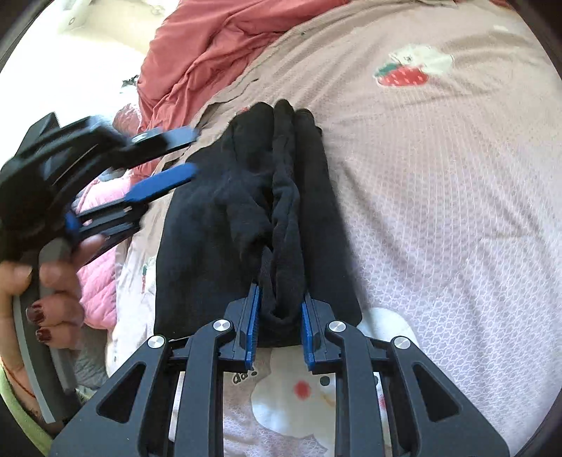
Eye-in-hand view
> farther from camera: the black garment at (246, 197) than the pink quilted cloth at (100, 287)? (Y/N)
N.
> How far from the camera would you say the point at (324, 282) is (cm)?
11.9
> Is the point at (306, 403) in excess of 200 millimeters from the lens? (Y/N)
N.
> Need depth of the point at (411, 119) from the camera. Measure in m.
0.143
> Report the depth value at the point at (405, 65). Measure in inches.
6.2
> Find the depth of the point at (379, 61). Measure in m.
0.188
